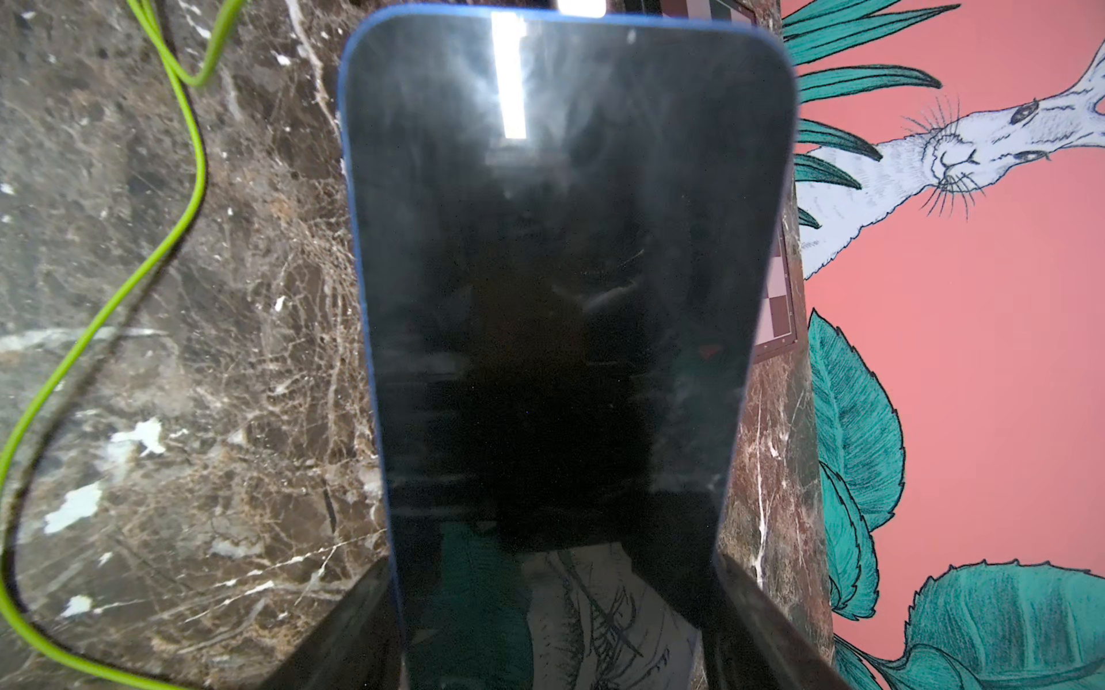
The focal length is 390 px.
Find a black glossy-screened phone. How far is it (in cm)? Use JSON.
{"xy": [566, 156], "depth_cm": 6.3}
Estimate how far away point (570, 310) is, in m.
0.071
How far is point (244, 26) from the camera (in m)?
0.151
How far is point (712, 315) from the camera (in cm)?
7.3
